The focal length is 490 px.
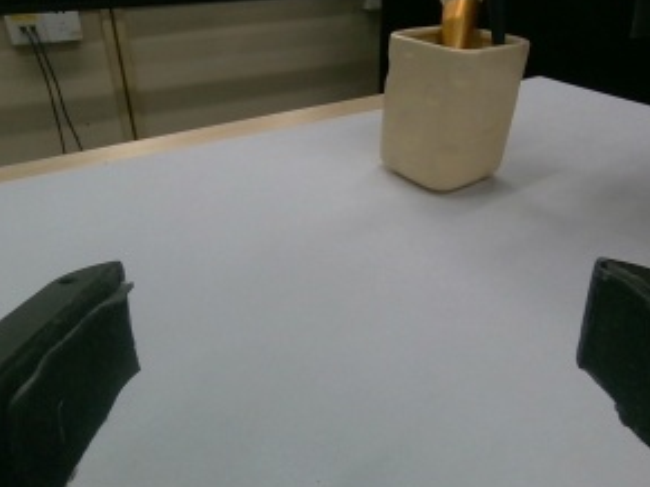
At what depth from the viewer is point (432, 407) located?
8.67 inches

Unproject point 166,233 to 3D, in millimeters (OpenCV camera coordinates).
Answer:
(-109, -7, 329)

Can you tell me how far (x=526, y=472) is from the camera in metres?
0.196

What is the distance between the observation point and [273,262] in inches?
12.01

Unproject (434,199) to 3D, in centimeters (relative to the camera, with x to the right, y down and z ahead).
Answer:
(8.4, -3.4, 38.0)

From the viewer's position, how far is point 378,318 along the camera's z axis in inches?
10.54

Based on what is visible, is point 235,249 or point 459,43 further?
point 459,43

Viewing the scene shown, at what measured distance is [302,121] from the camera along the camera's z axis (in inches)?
22.91

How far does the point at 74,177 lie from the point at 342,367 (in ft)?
0.946

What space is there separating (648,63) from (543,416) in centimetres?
92.8

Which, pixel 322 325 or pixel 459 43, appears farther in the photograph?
pixel 459 43

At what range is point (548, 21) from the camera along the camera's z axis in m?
1.010

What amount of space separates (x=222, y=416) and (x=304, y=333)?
0.063 meters

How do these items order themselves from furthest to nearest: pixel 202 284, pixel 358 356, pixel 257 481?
pixel 202 284 → pixel 358 356 → pixel 257 481

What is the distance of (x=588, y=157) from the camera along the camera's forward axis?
46.2 cm

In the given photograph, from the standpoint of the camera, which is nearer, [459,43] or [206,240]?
[206,240]

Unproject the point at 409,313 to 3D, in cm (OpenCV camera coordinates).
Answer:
(4.7, 3.9, 27.1)

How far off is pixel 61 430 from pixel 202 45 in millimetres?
1620

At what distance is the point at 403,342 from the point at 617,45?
3.090 feet

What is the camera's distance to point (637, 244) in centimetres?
33.9

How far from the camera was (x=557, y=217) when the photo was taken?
365 mm

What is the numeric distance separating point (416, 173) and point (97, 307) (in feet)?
1.089

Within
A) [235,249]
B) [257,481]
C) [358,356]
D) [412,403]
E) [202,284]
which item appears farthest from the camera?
[235,249]
